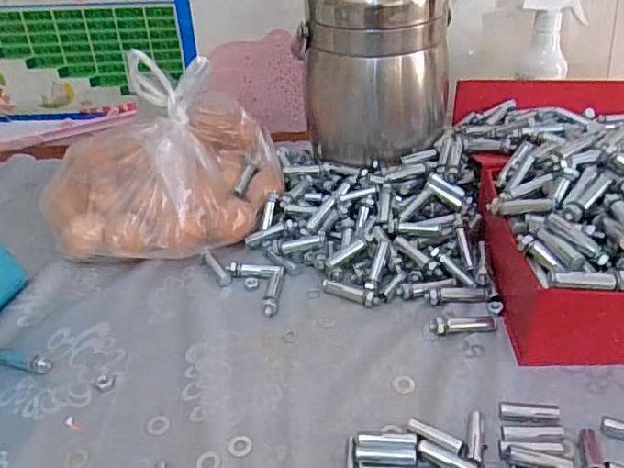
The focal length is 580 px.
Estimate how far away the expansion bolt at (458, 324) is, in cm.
48.3
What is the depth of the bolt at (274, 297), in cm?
53.2
